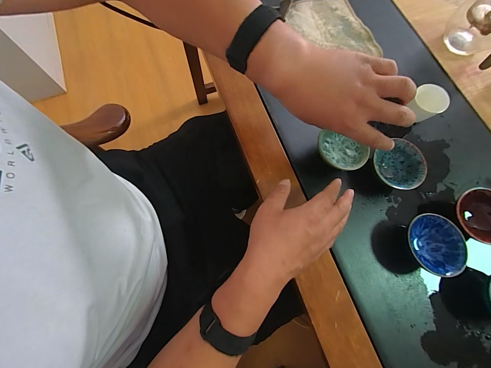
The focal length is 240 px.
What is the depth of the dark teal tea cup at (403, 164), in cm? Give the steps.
Edge pixels: (373, 164), (427, 164)
Physical size ~ 8.8 cm
Size in the image = 427 - 373 = 54 px
Distance = focal length * physical size / size in the image = 240 * 8.8 / 54 = 39.1 cm
